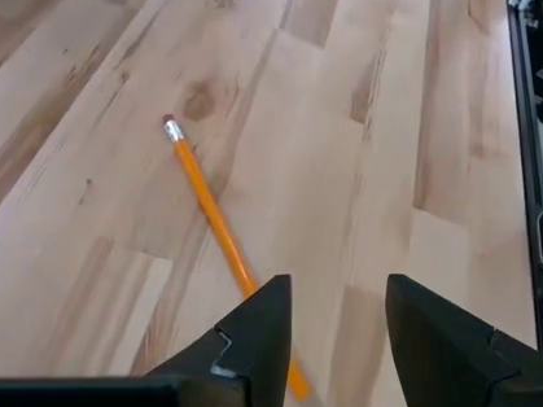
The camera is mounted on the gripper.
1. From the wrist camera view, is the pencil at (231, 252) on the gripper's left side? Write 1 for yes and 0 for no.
1
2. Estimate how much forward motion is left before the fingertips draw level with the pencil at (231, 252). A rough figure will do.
11 cm.
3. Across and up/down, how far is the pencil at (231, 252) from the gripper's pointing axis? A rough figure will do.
5 cm to the left, 4 cm down.
